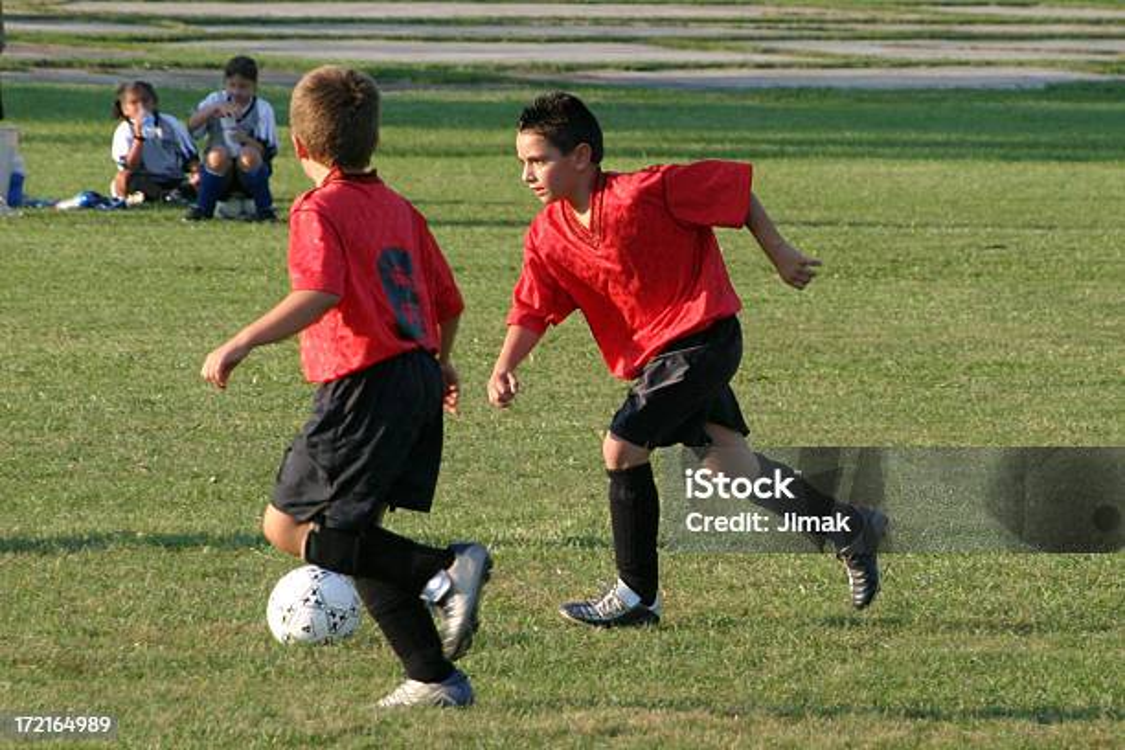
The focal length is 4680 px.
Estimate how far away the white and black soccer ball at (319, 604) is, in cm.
1228.9
